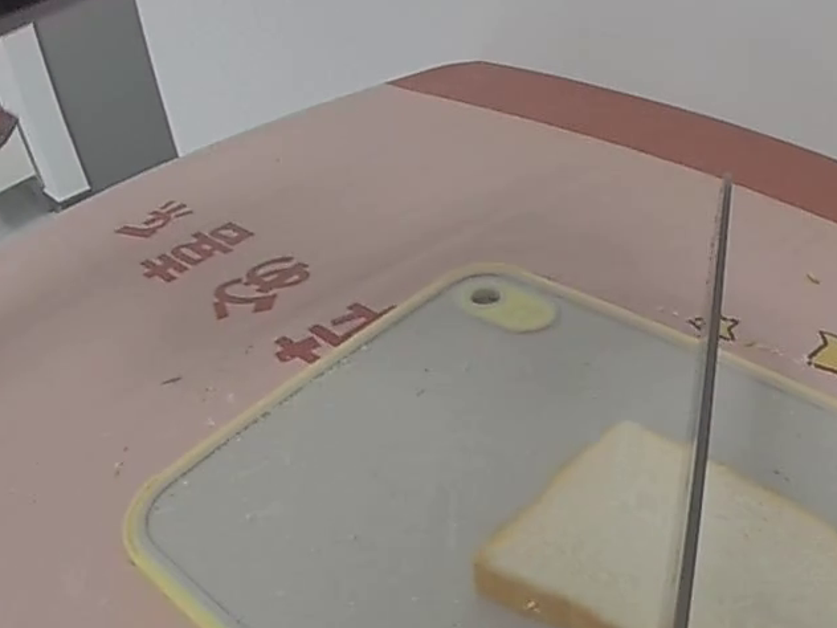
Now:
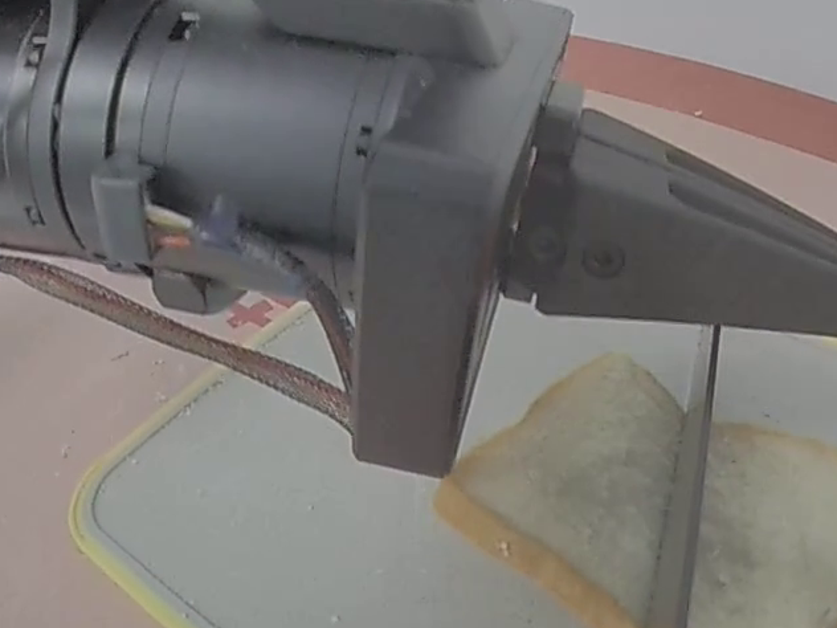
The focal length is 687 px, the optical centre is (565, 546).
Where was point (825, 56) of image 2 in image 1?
out of view
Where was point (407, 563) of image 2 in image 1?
[441, 594]
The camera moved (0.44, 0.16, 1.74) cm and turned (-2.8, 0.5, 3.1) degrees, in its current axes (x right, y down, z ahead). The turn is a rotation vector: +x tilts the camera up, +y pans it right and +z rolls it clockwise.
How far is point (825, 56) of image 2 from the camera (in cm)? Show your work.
Match in image 1: out of view, so can't triangulate
Depth ≈ 36.2 cm
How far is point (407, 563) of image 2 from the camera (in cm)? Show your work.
Match in image 1: (441, 594)
Lens distortion: small
Corrected for the turn = (441, 594) rotated by (2.8, -0.5, -3.1) degrees = (437, 567)
Shift in x = 437 - 407 = 30 px
Pixels from centre = 437 - 565 = -128 px
Depth = (focal length · move right - pixels from centre · move ahead) / shift = (687 · 0.44 - (-128) · 1.74) / 30 = (302.28 - (-222.72)) / 30 = 525 / 30 = 17.5 cm
